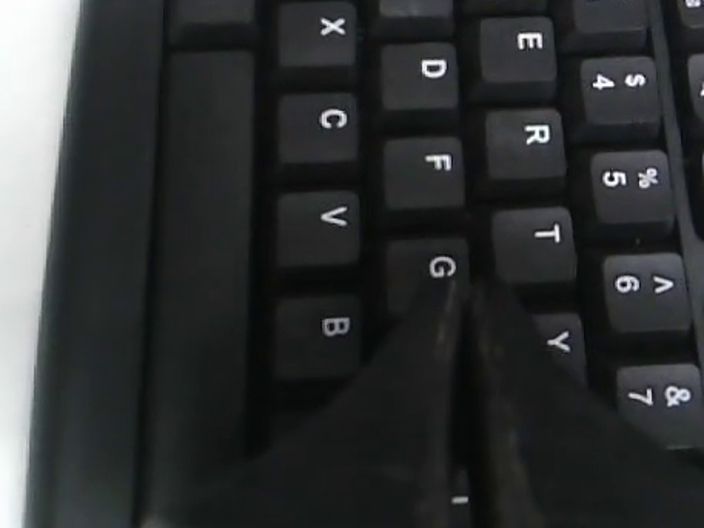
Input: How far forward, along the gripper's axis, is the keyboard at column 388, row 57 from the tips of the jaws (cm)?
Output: 4.1 centimetres
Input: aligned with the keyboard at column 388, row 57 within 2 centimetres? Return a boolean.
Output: false
